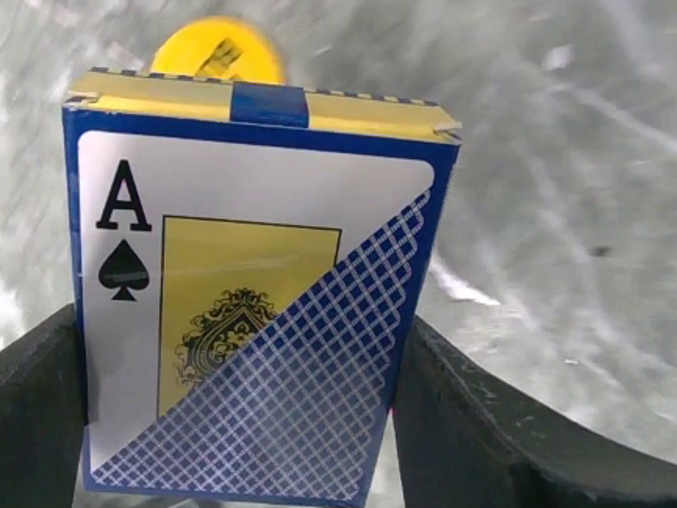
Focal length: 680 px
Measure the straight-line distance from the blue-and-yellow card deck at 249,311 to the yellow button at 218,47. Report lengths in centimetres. around 15.1 cm
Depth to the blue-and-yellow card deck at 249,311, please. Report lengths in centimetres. around 12.2 cm
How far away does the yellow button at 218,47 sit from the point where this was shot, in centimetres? around 24.3 cm
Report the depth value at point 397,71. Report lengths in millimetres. around 246 mm
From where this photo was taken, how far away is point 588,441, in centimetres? around 8.5 cm
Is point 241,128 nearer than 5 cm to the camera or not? no
